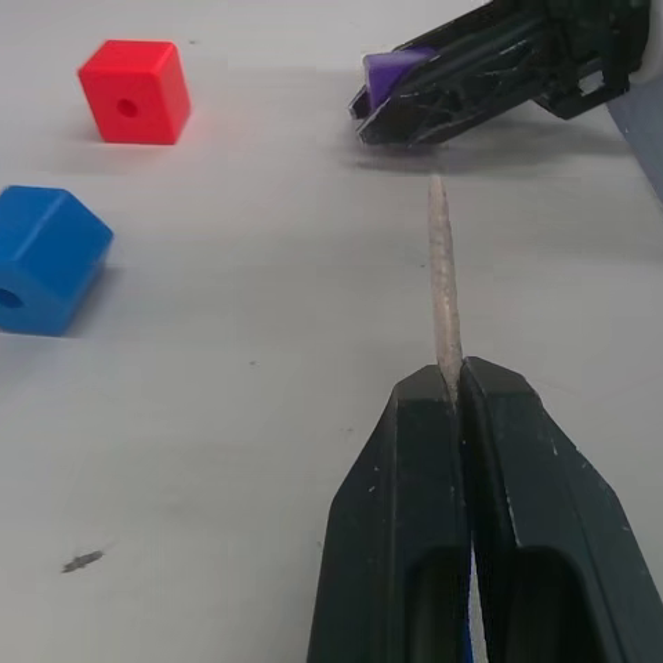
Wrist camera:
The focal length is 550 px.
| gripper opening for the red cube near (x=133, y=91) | 3.8 cm |
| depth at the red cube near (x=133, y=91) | 19.7 cm |
